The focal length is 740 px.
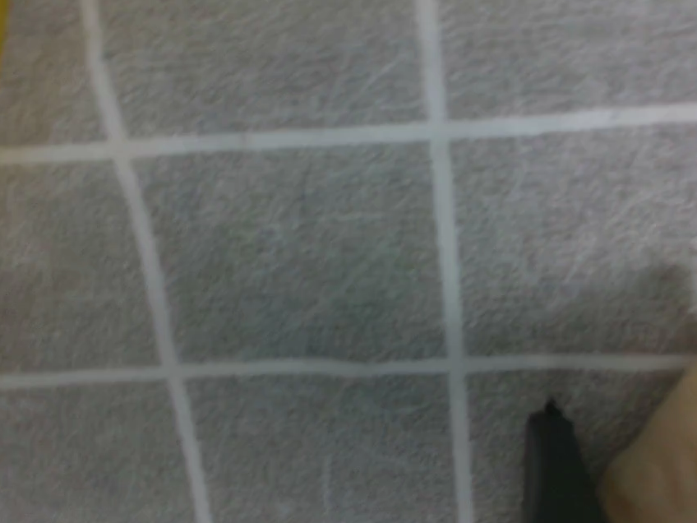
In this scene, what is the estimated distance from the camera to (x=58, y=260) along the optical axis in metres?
0.125

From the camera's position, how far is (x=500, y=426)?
4.77 inches

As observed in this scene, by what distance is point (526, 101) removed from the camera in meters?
0.106

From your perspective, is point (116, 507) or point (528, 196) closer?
point (528, 196)

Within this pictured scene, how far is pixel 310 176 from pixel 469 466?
0.055m

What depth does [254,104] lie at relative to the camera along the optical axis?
0.369 feet

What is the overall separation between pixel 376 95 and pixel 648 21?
3.8cm

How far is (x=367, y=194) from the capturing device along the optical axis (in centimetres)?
11.4

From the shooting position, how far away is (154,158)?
11.8cm

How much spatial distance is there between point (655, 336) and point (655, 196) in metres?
0.022

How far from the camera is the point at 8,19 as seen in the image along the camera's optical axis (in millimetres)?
114

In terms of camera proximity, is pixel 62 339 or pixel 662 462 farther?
pixel 62 339

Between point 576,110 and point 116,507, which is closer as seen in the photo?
point 576,110

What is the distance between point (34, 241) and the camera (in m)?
0.125

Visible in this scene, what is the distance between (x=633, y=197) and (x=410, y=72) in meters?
0.037

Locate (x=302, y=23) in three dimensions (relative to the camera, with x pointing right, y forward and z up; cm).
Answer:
(-0.7, 10.8, 3.4)

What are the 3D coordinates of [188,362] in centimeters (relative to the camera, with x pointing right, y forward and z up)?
(-2.7, 12.7, -1.7)

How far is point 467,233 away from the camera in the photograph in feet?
0.370

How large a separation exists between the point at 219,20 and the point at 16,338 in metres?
0.065

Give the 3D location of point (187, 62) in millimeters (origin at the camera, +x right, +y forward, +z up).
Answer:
(-24, 113, 29)
